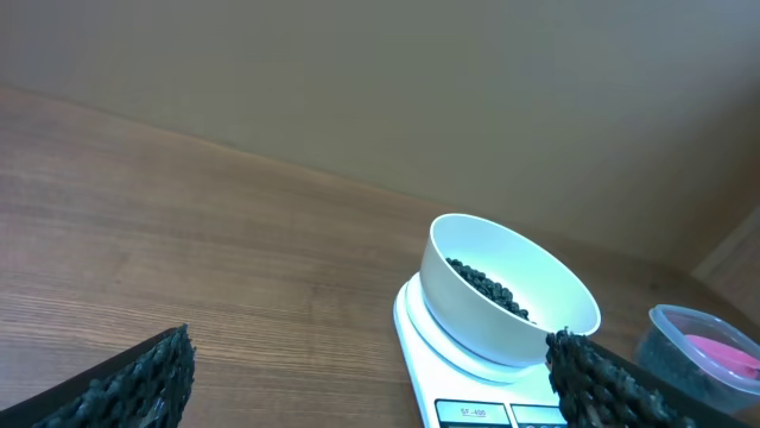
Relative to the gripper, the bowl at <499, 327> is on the right.
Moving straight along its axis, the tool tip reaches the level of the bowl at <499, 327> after 152 millimeters.
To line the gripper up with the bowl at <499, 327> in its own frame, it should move 89 millimeters right and 131 millimeters down.
